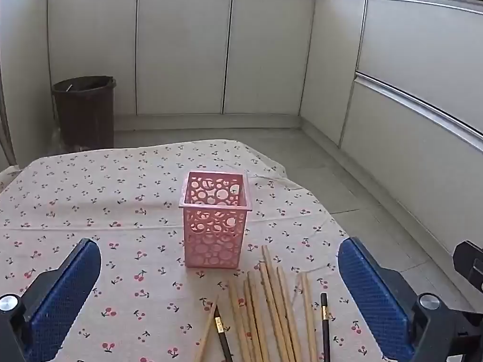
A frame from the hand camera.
The width across the pink lattice holder at (x=209, y=239) works out to 69 millimeters.
The estimated length of the pink lattice holder at (x=209, y=239) is 122 millimeters.
Out of the brown waste bin at (x=83, y=102) and the pink lattice holder at (x=209, y=239), the one further from the camera is the brown waste bin.
The distance separating the brown waste bin at (x=83, y=102) and the pink lattice holder at (x=209, y=239) is roughly 820 millimeters.
